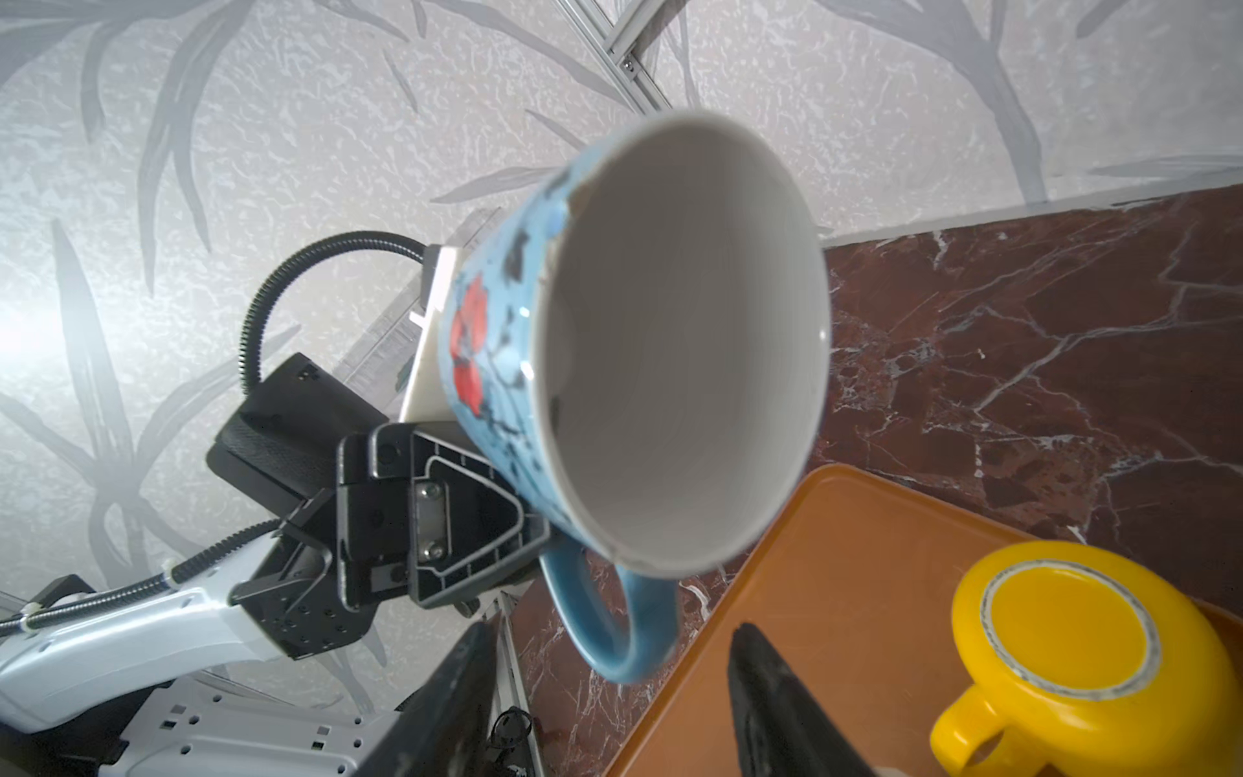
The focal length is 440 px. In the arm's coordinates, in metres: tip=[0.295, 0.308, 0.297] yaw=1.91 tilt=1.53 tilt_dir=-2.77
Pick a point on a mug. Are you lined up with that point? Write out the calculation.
Mug: at (1102, 691)
Going straight down, the gripper lands at: (639, 667)
Gap right in the picture ~ 0.079 m
Gap up in the picture ~ 0.029 m (measured parallel to the ground, though from here the point appears below the landing spot)
Picture right, in the arm's axes = (cos(yaw), sin(yaw)) = (cos(1.91), sin(1.91)) = (-0.333, 0.943)
Picture up, in the arm's axes = (-sin(yaw), cos(yaw)) = (-0.943, -0.333)
Move = gap right * picture right + gap up * picture up = 0.079 * (-0.333, 0.943) + 0.029 * (-0.943, -0.333) = (-0.054, 0.065) m
Target = tip + move = (0.295, 0.308) + (-0.054, 0.065) = (0.241, 0.373) m
Length of the move = sqrt((-0.054)**2 + 0.065**2) = 0.085 m
Lined up (within 0.02 m)? 0.085 >= 0.02, so no
